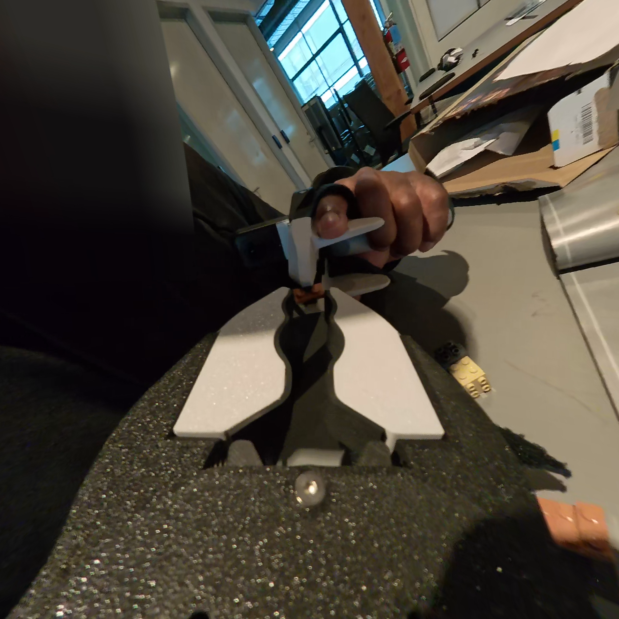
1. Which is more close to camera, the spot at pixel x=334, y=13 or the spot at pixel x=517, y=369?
spot at pixel x=517, y=369
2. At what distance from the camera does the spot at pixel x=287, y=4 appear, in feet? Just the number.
12.7
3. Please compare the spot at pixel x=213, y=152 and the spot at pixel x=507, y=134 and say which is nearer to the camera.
spot at pixel x=507, y=134
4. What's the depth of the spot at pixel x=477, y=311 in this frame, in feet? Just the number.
0.7
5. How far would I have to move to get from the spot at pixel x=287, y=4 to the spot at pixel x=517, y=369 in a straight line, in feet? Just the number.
19.3
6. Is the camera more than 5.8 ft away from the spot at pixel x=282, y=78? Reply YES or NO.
YES
